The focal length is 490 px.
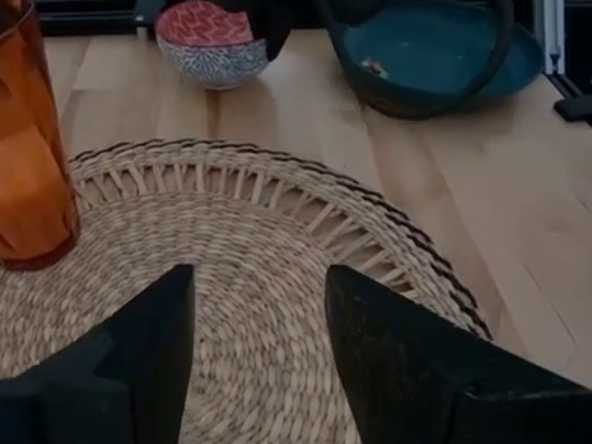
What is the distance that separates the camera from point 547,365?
301 mm

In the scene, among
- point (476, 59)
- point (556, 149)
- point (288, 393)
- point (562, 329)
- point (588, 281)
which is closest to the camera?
point (288, 393)

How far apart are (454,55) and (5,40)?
457 mm

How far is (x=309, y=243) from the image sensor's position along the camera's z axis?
34.3 cm

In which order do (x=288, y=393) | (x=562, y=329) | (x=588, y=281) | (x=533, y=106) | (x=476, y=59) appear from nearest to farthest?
(x=288, y=393)
(x=562, y=329)
(x=588, y=281)
(x=533, y=106)
(x=476, y=59)

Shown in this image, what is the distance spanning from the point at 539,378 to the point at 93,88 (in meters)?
0.488

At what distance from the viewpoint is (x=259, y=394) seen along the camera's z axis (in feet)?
0.871

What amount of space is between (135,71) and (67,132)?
0.113 meters

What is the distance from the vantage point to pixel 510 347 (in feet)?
1.006

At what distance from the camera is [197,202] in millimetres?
362

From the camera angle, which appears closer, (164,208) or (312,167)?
(164,208)

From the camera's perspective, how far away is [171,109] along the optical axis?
44.6 cm

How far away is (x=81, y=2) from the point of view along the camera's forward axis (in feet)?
1.831

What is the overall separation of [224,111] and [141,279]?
0.201m

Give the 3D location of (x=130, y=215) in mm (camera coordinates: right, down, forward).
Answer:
(-121, -4, 347)

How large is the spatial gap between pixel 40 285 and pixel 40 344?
45mm

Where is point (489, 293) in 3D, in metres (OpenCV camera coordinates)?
(0.121, 0.045, 0.332)

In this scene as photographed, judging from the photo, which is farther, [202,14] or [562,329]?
[202,14]

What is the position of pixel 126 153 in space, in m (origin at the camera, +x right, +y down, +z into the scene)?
(-0.141, -0.057, 0.392)

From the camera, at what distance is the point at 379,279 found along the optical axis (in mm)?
326

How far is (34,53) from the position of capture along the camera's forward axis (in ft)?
0.755

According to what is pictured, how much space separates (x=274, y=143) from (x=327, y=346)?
0.195 metres
